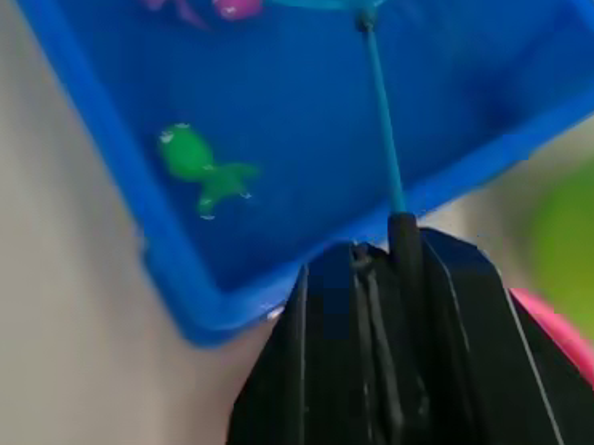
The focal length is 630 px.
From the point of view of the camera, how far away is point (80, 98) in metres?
0.21

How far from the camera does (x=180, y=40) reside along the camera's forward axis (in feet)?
0.88

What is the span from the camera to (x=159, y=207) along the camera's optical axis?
20.8 centimetres

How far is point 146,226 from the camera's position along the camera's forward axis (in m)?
0.21

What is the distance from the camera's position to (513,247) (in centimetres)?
27.3

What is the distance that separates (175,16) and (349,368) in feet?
0.78

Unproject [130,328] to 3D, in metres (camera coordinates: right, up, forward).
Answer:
(-0.063, -0.041, 0.248)

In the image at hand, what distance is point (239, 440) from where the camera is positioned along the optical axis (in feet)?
0.20

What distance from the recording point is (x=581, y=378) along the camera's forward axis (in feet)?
0.20

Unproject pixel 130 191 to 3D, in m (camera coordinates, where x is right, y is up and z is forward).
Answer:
(-0.053, 0.010, 0.208)

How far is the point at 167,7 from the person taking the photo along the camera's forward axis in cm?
26.9

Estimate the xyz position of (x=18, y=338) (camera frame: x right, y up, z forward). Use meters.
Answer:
(-0.103, -0.043, 0.243)

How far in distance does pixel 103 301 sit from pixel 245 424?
199 mm

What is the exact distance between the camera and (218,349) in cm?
24.9

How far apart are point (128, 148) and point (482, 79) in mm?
163
